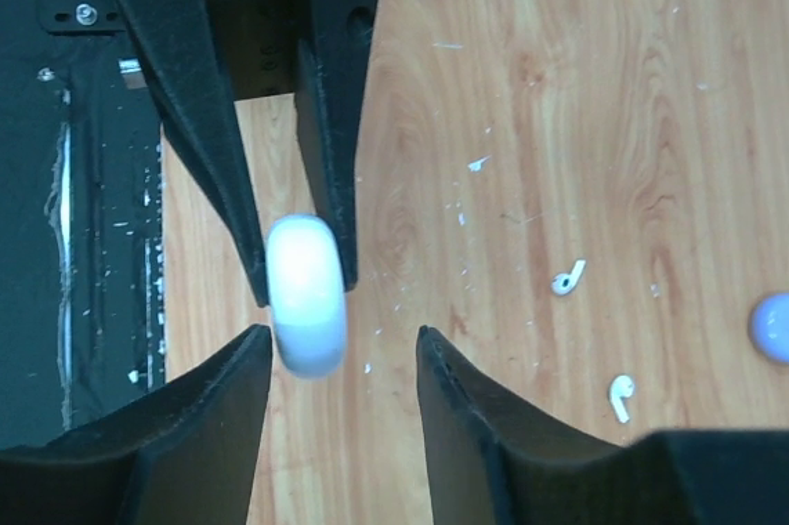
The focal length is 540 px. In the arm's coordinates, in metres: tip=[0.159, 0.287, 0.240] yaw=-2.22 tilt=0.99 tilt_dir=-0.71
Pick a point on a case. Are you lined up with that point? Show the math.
Case: at (307, 294)
Where the gripper would land if lowered vertically: (342, 340)
Error right in the picture ≈ -0.010 m
Error up in the picture ≈ 0.013 m
Picture right, in the arm's axes = (cos(yaw), sin(yaw)) = (cos(-2.22), sin(-2.22)) = (-0.605, -0.797)
Picture up, in the arm's axes = (-sin(yaw), cos(yaw)) = (0.797, -0.605)
Move = error right × picture right + error up × picture up = -0.010 × (-0.605, -0.797) + 0.013 × (0.797, -0.605) = (0.016, 0.000) m
New position = tip + move = (0.159, 0.287) + (0.016, 0.000) = (0.175, 0.287) m
Length of the move = √(0.016² + 0.000²) = 0.016 m
Lined up (within 0.02 m)? 0.016 < 0.02, so yes
